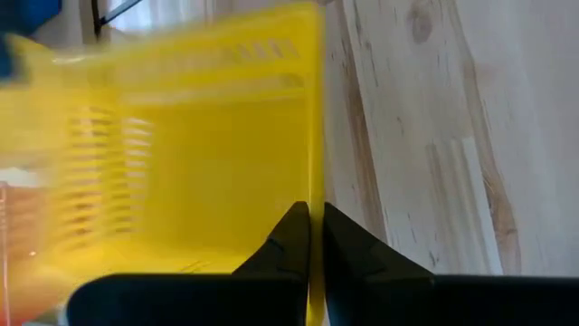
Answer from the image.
1. Please tell me the depth of pixel (118, 109) as seen from the camera.
204 mm
2. What depth does the camera see pixel (138, 243) at?
201 mm
3. Compare the depth of pixel (365, 86) and pixel (530, 215). Which is farther?
Pixel (365, 86)
4. Quick one: pixel (251, 242) nearer the lens than pixel (333, 123)? Reply YES or NO.
YES
5. What's the distance to pixel (280, 196) from the camera position?
173 mm
6. Q: distance between pixel (138, 243) and pixel (333, 123)?
209 mm
